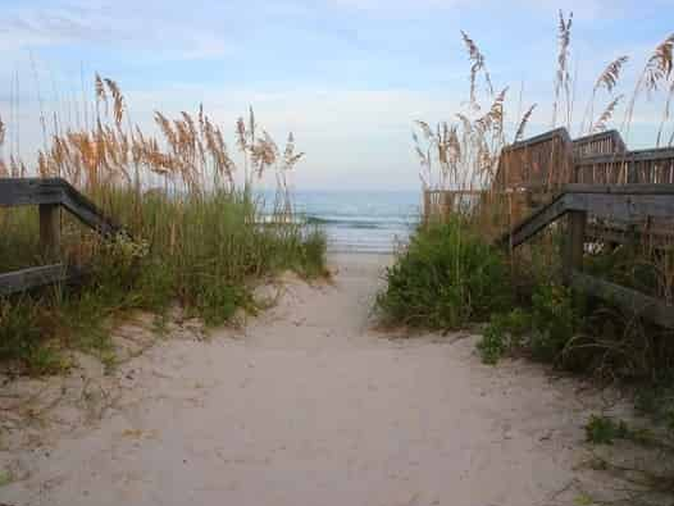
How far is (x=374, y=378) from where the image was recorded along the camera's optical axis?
15.3 ft

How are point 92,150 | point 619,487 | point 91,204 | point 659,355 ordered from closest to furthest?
point 619,487
point 659,355
point 91,204
point 92,150

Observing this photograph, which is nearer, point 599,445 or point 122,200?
point 599,445

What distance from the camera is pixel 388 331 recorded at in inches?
235

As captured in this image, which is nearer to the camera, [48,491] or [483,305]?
[48,491]

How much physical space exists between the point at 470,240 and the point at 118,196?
141 inches

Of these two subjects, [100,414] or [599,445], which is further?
[100,414]

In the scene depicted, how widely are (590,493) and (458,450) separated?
0.76 metres

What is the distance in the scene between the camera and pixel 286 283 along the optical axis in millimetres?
7234

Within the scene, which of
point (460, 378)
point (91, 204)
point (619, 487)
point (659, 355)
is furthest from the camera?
point (91, 204)

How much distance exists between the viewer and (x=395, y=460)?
340cm

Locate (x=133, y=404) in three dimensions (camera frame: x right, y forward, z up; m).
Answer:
(-1.26, 4.04, -0.94)

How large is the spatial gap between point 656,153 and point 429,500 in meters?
4.93

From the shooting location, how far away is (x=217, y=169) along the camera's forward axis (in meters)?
7.35

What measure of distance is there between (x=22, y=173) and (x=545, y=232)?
530 cm

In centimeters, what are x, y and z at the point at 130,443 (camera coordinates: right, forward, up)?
(-113, 354, -104)

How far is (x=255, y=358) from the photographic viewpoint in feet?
17.0

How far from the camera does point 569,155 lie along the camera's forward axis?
8172mm

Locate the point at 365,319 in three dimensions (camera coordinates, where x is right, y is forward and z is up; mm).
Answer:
(295, 6572, -678)

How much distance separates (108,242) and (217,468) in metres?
2.69

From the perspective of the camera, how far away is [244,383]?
182 inches

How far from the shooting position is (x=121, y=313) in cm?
518

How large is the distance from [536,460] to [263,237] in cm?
479
